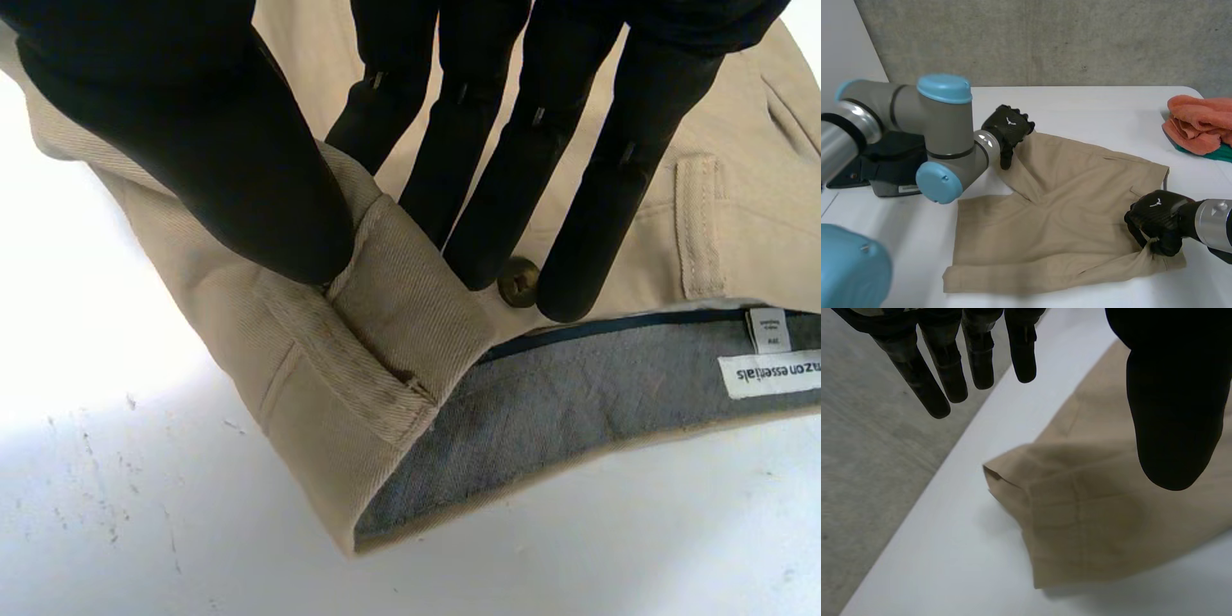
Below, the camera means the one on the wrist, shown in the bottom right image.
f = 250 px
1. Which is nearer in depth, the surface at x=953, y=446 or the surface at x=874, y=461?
The surface at x=874, y=461.
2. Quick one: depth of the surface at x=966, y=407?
62.0 cm.
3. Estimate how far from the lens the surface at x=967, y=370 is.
61.5 cm.
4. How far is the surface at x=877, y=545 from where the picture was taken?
49.8 cm.
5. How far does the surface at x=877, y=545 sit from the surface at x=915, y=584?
21.8 cm.
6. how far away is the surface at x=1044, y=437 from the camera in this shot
34.4 cm.
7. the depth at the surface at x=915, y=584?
33.8 cm.
